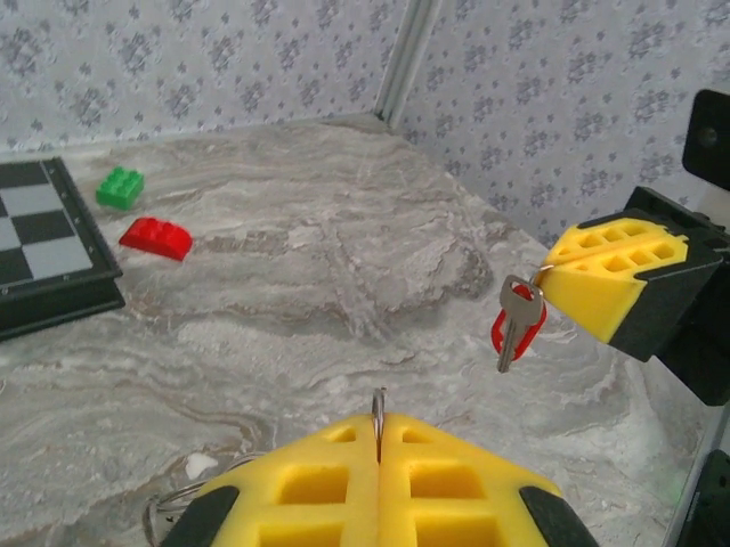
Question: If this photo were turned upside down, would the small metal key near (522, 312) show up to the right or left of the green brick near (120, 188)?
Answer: left

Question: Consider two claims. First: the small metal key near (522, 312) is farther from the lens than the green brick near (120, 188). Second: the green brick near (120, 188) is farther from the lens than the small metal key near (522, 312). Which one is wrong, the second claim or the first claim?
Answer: the first claim

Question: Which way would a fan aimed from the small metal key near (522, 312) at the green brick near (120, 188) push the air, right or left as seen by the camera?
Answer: left

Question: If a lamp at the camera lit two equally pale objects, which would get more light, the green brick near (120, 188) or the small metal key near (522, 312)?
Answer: the small metal key

